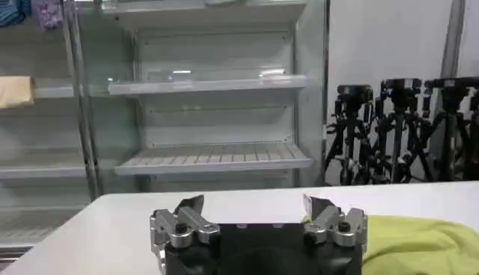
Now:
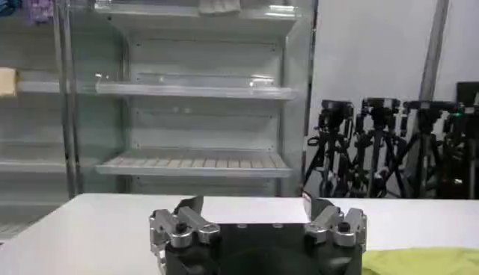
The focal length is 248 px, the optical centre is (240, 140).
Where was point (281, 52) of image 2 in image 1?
[292, 39]
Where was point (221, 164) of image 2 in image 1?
[237, 157]
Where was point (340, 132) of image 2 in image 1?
[359, 117]
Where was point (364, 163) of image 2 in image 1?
[386, 148]
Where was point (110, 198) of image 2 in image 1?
[131, 198]
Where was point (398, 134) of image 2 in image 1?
[421, 116]
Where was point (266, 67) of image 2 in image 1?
[277, 56]
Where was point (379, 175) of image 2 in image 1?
[402, 160]
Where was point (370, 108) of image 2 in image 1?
[389, 90]
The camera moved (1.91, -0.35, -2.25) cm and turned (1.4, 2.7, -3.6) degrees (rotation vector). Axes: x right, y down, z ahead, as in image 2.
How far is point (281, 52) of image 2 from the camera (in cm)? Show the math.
Same point in image 1: (292, 39)
Lens distortion: small
Without the rotation = (292, 39) rotated by (-1.4, -2.7, 3.6) degrees = (285, 50)
Parallax in x = 285 - 281 = 4 px, too small to triangulate
Depth by eye ≈ 144.6 cm
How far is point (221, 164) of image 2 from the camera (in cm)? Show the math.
Same point in image 1: (237, 157)
Lens distortion: small
Without the rotation = (237, 157) rotated by (-1.4, -2.7, 3.6) degrees = (224, 163)
Parallax in x = 224 - 221 = 3 px, too small to triangulate
Depth by eye ≈ 122.0 cm
